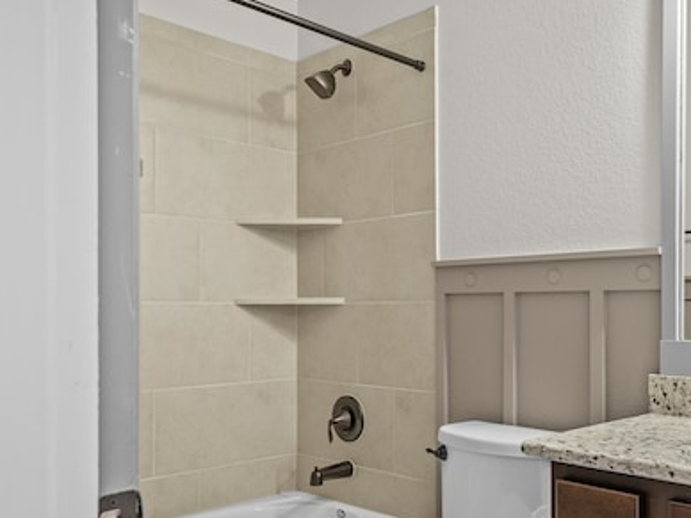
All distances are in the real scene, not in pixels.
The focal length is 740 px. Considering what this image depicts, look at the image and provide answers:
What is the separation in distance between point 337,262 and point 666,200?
4.07 ft

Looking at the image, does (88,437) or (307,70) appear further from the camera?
(307,70)

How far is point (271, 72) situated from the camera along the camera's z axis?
9.19 ft

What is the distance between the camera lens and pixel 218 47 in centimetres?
265

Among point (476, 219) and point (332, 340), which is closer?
point (476, 219)

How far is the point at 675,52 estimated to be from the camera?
1735 millimetres

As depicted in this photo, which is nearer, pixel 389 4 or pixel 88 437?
pixel 88 437

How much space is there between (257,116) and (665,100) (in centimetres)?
148

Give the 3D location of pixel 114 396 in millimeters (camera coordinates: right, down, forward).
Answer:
(-203, 122, 671)

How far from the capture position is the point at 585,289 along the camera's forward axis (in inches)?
74.9

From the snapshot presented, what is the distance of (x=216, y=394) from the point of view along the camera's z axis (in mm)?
2587

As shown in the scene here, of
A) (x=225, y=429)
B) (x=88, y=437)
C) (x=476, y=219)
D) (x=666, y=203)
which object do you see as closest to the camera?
(x=88, y=437)

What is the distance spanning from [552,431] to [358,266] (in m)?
0.92

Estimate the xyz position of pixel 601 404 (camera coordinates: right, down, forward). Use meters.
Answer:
(0.66, 0.38, 1.86)

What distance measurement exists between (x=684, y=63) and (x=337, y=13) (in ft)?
4.47

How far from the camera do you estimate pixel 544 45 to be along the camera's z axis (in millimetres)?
2037

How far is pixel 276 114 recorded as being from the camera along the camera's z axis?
111 inches

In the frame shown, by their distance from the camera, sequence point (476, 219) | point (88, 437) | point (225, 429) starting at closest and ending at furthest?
point (88, 437) → point (476, 219) → point (225, 429)

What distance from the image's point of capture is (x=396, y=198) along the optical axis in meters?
2.45

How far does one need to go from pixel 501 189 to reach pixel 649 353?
0.64m

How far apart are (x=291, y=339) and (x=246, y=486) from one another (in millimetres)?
556

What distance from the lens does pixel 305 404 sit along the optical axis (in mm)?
2782

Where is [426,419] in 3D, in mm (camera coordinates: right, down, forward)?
(257, 507, 2312)
